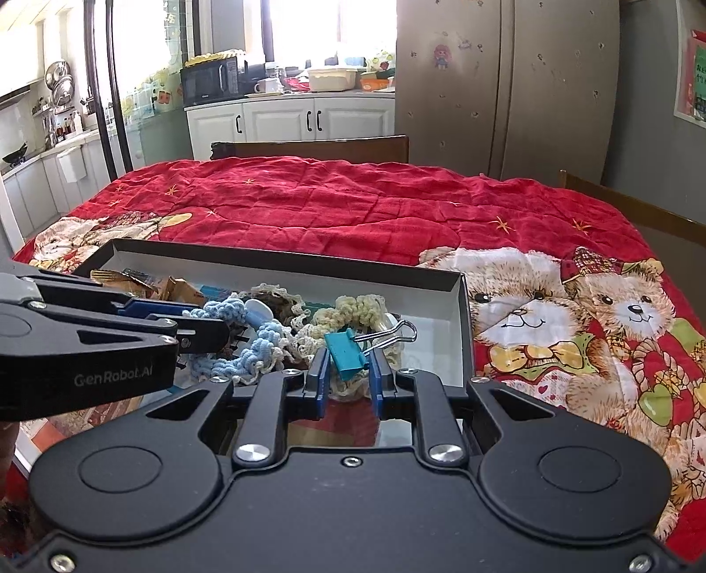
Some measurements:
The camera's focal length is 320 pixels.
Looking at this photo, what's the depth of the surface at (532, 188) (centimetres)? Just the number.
42.8
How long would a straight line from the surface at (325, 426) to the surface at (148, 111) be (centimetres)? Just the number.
224.5
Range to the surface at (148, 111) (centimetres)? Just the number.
160.8
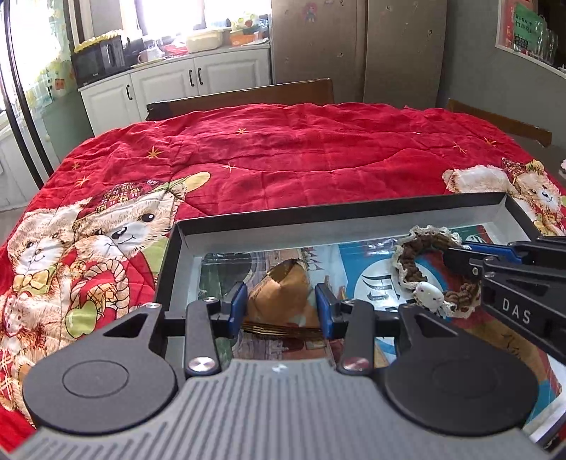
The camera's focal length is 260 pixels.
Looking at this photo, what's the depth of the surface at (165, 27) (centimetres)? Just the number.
143.5
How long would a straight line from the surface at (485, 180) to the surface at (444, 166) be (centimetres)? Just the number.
6.2
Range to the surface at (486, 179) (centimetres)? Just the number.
26.9
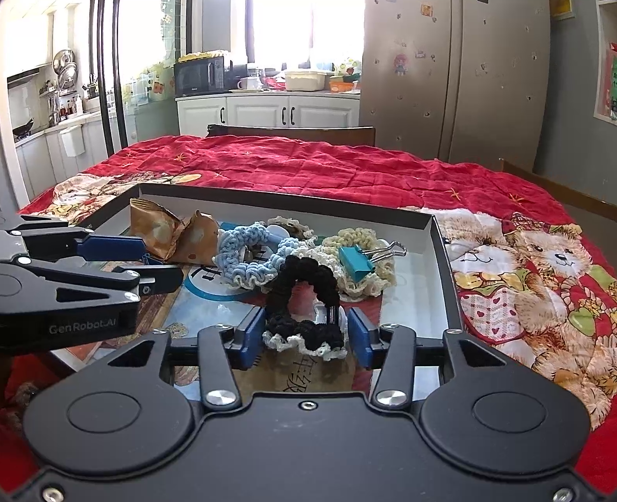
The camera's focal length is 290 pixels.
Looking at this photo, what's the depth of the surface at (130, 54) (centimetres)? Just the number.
135.9
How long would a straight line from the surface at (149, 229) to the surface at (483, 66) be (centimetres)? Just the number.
137.8
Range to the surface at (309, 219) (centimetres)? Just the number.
26.1
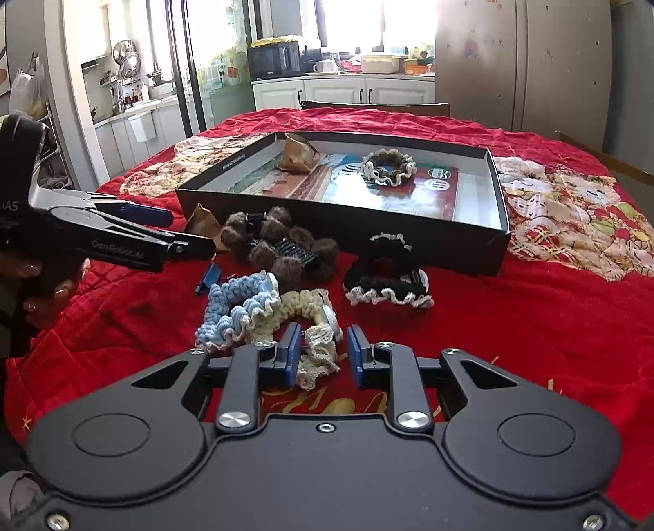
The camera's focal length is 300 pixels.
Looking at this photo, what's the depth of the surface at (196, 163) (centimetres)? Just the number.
48.6
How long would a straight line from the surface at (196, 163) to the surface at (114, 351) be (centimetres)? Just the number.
39.7
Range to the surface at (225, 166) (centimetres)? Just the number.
36.3
